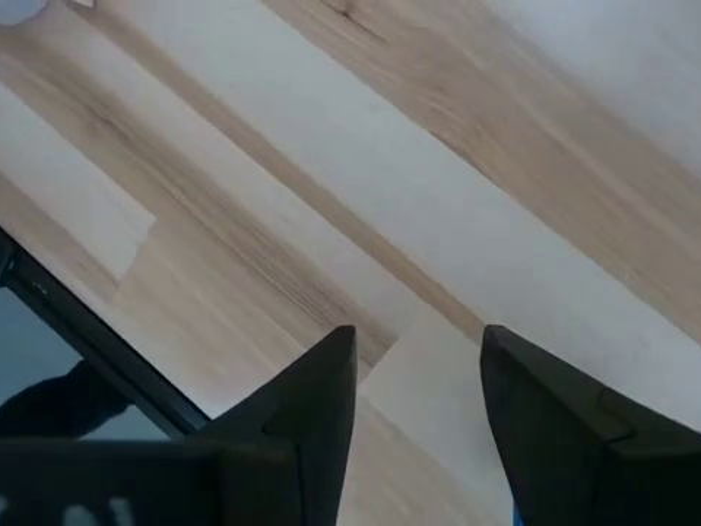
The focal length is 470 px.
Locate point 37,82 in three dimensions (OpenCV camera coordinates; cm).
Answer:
(-12.7, -7.4, 19.9)

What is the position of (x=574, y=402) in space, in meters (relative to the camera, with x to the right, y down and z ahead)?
(0.033, 0.020, 0.067)

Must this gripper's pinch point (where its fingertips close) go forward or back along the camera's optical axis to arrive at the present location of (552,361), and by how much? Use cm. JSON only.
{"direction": "back", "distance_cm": 2.4}

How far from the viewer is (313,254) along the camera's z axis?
0.581 feet

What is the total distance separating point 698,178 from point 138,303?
211 millimetres

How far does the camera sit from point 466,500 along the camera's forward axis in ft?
0.586

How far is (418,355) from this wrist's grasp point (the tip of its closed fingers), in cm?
6.7

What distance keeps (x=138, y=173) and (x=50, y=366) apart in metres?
0.104

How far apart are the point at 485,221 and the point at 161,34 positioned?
0.447ft

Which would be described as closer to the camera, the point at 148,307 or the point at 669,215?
the point at 669,215

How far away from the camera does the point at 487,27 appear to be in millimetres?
144

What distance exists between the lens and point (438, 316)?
0.167 meters

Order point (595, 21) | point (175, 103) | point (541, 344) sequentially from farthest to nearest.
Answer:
point (175, 103) > point (541, 344) > point (595, 21)

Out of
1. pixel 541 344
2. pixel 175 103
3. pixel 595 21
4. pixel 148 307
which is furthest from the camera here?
pixel 148 307

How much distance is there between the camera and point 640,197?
140 mm

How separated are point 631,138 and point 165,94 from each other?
0.533 ft

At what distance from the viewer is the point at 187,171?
0.186 m

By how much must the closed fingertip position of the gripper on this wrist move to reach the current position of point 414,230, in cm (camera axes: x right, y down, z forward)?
(0.6, -3.1, 5.5)

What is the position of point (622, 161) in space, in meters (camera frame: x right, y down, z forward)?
(0.083, -0.031, 0.139)

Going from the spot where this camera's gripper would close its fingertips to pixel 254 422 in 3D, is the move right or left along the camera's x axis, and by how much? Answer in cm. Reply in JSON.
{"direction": "left", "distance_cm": 2.9}

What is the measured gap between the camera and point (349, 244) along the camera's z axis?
0.172 m

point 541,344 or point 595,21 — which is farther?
point 541,344

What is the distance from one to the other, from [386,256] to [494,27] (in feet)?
0.266

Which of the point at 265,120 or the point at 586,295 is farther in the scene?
the point at 265,120

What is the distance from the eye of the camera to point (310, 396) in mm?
70

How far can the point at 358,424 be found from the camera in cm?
18.6
